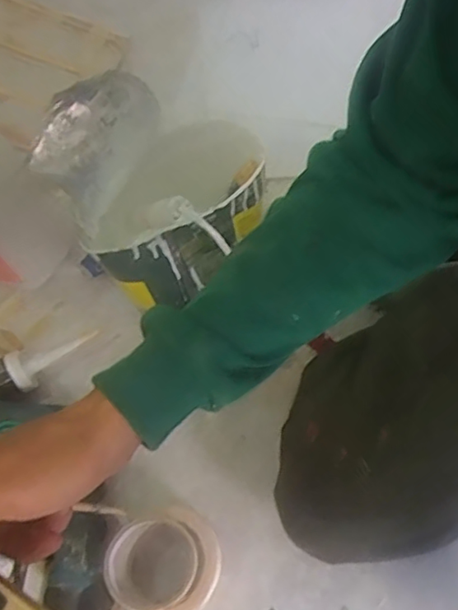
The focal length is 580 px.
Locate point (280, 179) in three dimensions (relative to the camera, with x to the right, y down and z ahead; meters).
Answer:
(0.074, -0.176, 0.821)

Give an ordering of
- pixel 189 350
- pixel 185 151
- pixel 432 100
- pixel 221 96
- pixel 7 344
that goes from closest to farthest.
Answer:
1. pixel 432 100
2. pixel 189 350
3. pixel 185 151
4. pixel 7 344
5. pixel 221 96

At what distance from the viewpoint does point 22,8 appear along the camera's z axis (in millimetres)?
929

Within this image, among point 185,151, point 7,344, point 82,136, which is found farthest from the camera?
point 7,344

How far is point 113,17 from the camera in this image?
95.0 centimetres

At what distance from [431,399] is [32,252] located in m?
0.501

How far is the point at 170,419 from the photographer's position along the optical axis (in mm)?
348

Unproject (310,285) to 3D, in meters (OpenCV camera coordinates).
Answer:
(0.050, -0.012, 0.354)

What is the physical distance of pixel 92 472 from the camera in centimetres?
31.7

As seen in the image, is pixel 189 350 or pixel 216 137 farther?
pixel 216 137

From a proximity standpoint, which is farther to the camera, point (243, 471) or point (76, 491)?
point (243, 471)

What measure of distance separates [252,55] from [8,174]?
455mm

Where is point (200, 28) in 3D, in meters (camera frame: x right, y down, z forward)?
(-0.041, -0.434, 0.947)

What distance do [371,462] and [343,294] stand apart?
20.2 cm

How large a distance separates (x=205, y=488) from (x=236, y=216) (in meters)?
0.300

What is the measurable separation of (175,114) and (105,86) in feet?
1.120

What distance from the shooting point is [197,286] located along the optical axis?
2.206ft

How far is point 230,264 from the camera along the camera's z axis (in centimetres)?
35.7

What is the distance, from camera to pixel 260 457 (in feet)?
2.146

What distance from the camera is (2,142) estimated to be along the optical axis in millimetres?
652

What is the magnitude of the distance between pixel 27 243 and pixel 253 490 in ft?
1.275

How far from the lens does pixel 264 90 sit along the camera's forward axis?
89.1 cm
